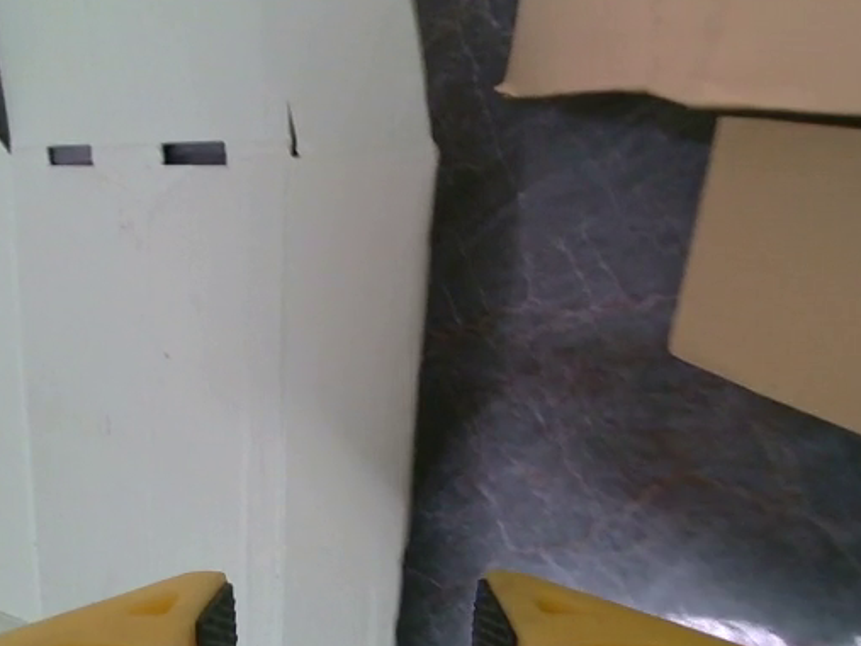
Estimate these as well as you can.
Question: Compute the displacement from the fingertips to the tan cardboard blank located at 783,294 in the end-effector frame. Give it in metres.
Answer: Right: 0.058m, then up: 0.040m, then forward: 0.015m

Question: Is the paper box located at 112,354 to the gripper's left or to its right?
Answer: Left

